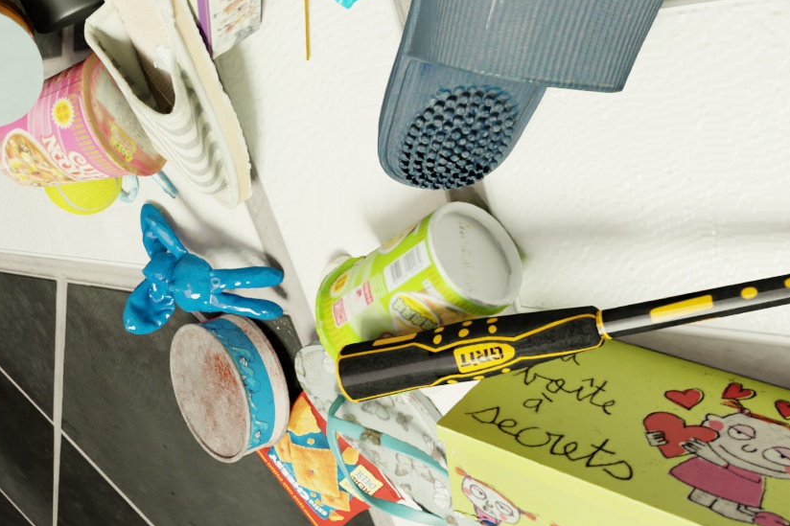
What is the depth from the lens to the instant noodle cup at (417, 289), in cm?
54.8
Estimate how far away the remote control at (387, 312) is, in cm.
65.0
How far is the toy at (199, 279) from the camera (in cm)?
74.2
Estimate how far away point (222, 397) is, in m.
0.775
